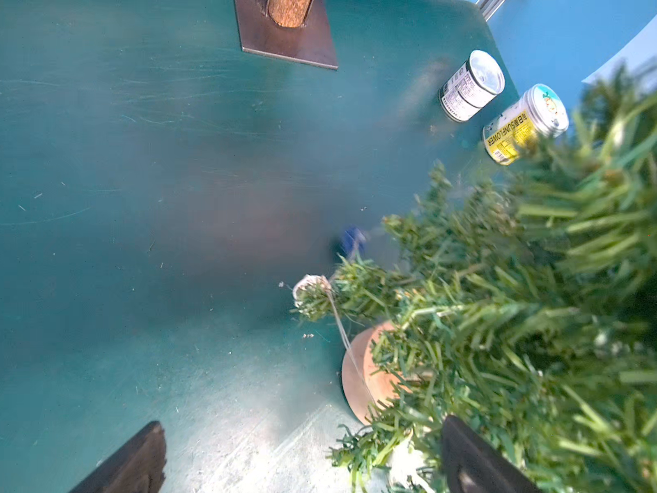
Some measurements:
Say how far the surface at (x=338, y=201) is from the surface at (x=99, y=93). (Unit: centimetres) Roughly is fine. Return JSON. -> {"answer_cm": 28}
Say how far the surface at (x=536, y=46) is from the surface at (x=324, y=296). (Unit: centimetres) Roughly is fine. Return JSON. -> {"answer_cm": 73}
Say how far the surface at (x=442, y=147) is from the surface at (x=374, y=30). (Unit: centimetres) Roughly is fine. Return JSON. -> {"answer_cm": 21}
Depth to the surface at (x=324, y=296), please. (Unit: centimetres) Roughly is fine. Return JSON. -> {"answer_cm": 22}
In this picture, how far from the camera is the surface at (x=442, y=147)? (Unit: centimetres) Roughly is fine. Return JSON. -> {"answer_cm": 48}
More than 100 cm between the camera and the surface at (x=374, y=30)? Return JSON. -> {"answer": false}
